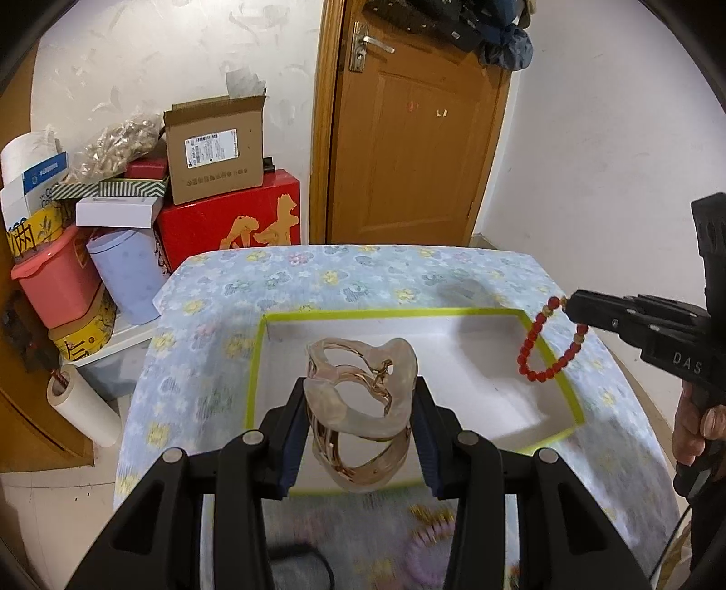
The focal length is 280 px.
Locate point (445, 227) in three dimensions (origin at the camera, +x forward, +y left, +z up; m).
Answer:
(1.291, -0.426, 0.415)

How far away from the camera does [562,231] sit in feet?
3.220

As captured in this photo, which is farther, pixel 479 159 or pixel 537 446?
pixel 479 159

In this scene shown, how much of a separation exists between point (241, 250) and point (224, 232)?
1.205 ft

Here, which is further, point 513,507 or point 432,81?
point 432,81

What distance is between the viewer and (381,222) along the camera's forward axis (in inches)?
42.41

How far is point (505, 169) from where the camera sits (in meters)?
1.156

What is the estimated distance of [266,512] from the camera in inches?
5.74

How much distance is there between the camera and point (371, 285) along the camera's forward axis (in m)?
0.336

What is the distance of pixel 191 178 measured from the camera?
1.735 ft

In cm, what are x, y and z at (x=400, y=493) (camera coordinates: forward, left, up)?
(16.6, -2.9, -12.8)

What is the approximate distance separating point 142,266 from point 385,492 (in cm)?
67.2

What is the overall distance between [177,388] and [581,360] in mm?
456

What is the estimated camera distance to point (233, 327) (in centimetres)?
26.6

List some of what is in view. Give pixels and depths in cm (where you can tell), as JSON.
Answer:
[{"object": "big see-through hair clip", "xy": [361, 386]}, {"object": "red bead bracelet", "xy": [549, 345]}, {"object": "white tray", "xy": [454, 327], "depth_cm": 28.1}]

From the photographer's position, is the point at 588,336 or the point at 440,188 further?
the point at 440,188

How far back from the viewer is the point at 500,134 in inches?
40.43

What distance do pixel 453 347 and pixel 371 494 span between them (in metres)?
0.166
